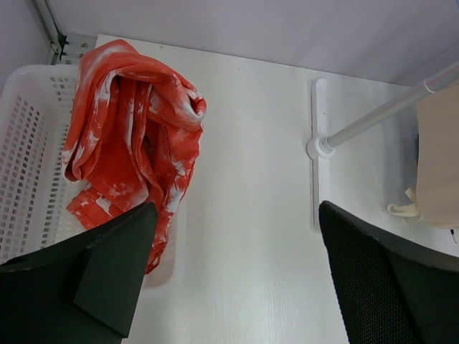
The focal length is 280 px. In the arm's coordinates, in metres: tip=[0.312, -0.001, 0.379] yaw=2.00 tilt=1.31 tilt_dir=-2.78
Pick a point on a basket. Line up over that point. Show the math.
Basket: pixel (29, 165)
Where the gripper would land: (185, 271)
Error right in the picture ≈ -0.259 m
Error up in the picture ≈ 0.147 m
Picture right, in the arm's axes = (cos(yaw), sin(yaw)) = (cos(2.00), sin(2.00)) = (-0.416, 0.909)
Picture up, in the arm's axes = (-sin(yaw), cos(yaw)) = (-0.909, -0.416)
Move = error right * picture right + error up * picture up = -0.259 * (-0.416, 0.909) + 0.147 * (-0.909, -0.416) = (-0.026, -0.297) m
Target = tip + move = (0.312, -0.001) + (-0.026, -0.297) = (0.286, -0.298) m
Length of the move = sqrt((-0.026)^2 + (-0.297)^2) = 0.298 m
Lined up already (within 0.02 m)? 0.298 >= 0.02, so no
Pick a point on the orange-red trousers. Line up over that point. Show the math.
Orange-red trousers: pixel (133, 137)
Where the gripper would land: (185, 271)
Error right in the picture ≈ -0.091 m
Error up in the picture ≈ 0.153 m
Picture right, in the arm's axes = (cos(yaw), sin(yaw)) = (cos(2.00), sin(2.00)) = (-0.416, 0.909)
Picture up, in the arm's axes = (-sin(yaw), cos(yaw)) = (-0.909, -0.416)
Move = error right * picture right + error up * picture up = -0.091 * (-0.416, 0.909) + 0.153 * (-0.909, -0.416) = (-0.101, -0.146) m
Target = tip + move = (0.312, -0.001) + (-0.101, -0.146) = (0.211, -0.147) m
Length of the move = sqrt((-0.101)^2 + (-0.146)^2) = 0.178 m
Lined up already (within 0.02 m)? 0.178 >= 0.02, so no
